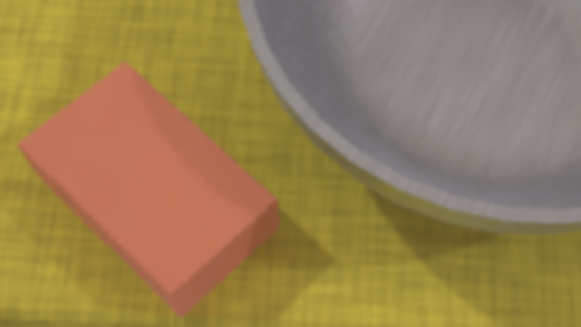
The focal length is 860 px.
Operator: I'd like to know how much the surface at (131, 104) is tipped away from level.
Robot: 0 deg
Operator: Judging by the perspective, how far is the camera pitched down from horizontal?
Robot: 63 deg
